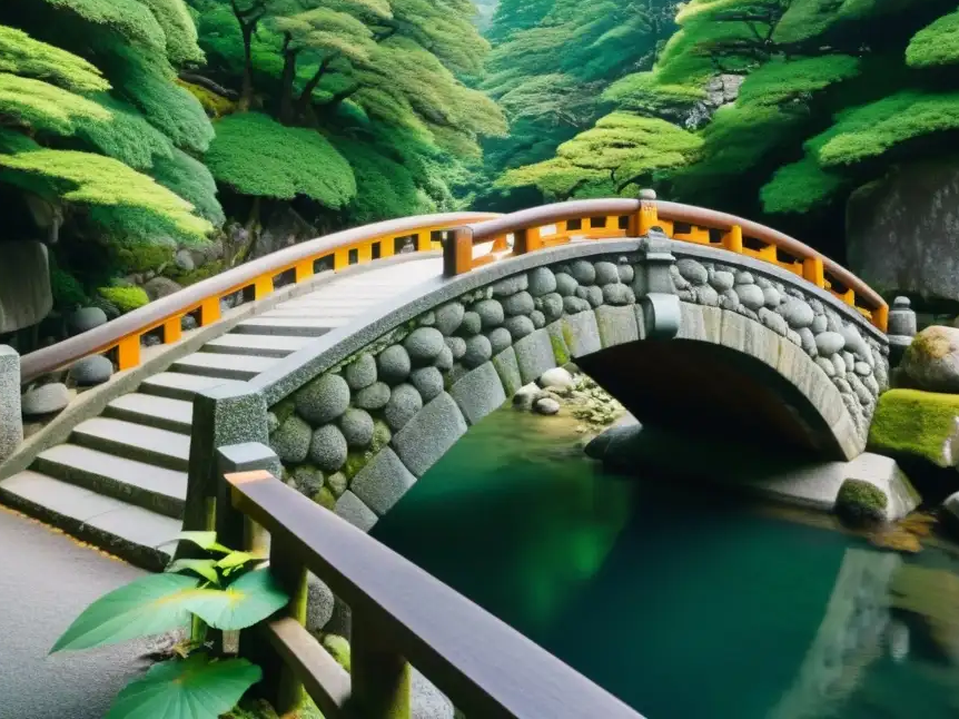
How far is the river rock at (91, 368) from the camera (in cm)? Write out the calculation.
Opposite edges: (68, 378), (113, 364)
Physical span ≈ 36.8 cm
Span in the image = √((113 - 68)² + (378 - 364)²) = 47 px
Focal length ≈ 700 px
Distance = focal length × physical span / span in the image = 700 × 36.8 / 47 = 548.1 cm
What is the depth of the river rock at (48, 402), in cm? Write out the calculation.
Opposite edges: (21, 406), (69, 394)
Physical span ≈ 37.3 cm
Span in the image = √((69 - 21)² + (406 - 394)²) = 49 px
Distance = focal length × physical span / span in the image = 700 × 37.3 / 49 = 532.9 cm
